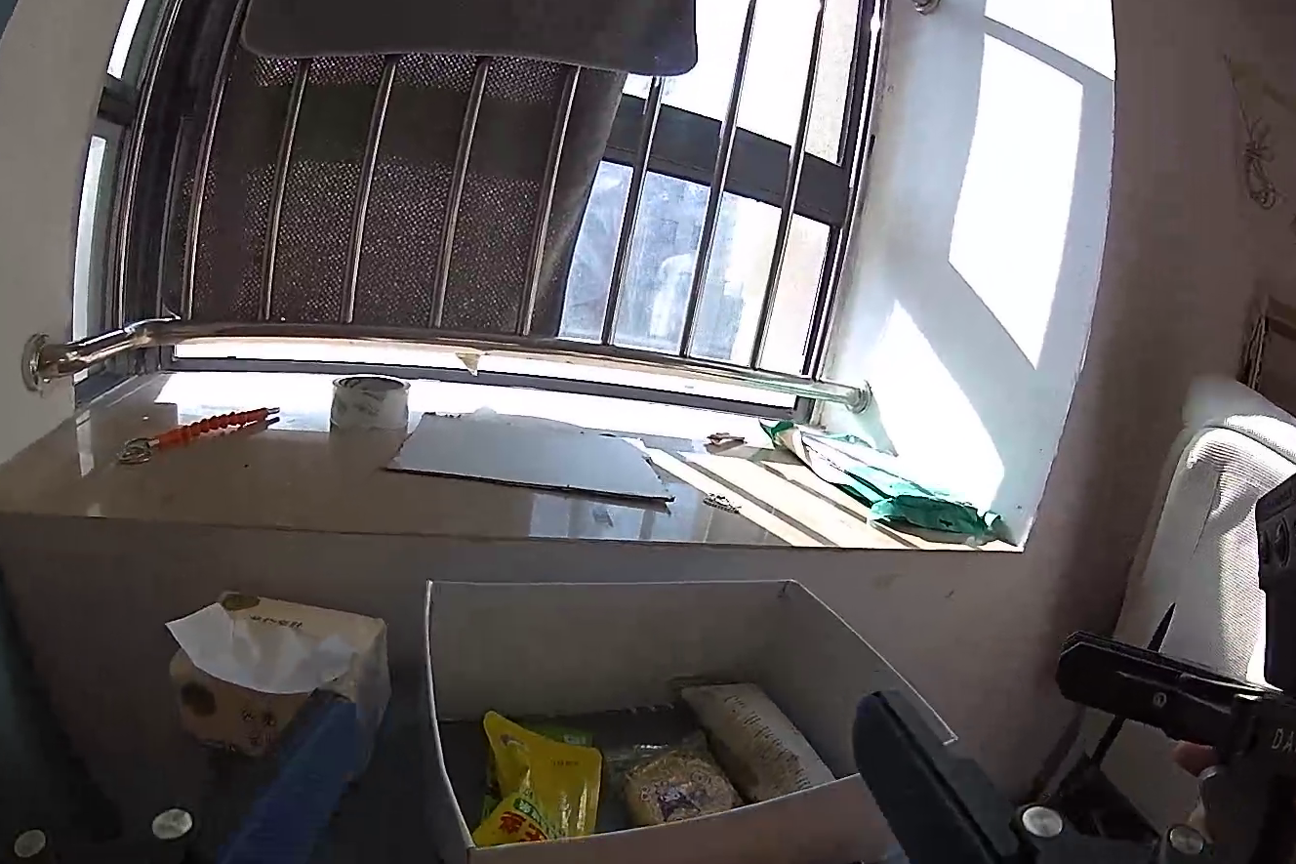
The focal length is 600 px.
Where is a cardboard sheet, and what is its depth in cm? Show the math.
Location: (500, 449)
Opposite edges: (410, 436), (652, 468)
Span in pixels = sqrt((652 - 410)^2 + (468 - 436)^2) = 244 px
Physical span ≈ 27.1 cm
Depth = focal length * physical span / span in pixels = 600 * 27.1 / 244 = 66.6 cm
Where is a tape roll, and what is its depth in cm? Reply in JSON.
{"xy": [364, 401], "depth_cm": 63.4}
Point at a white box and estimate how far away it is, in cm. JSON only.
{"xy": [510, 647], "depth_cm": 40.8}
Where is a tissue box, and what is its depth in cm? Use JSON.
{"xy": [250, 661], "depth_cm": 31.3}
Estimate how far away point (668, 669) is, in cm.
46.4
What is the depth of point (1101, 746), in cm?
67.6
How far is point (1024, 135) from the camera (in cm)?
60.0
